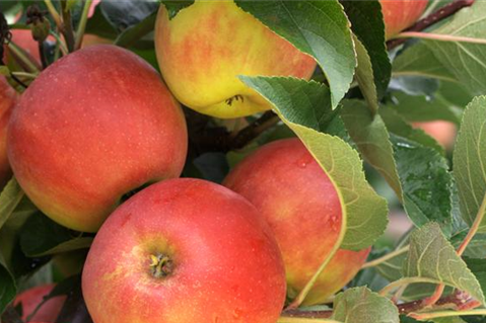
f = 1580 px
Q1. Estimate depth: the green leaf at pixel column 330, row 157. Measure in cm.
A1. 56.4 cm

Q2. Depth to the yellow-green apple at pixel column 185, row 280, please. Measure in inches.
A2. 22.6 in

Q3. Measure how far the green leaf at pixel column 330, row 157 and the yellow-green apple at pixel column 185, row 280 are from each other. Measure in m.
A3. 0.069 m

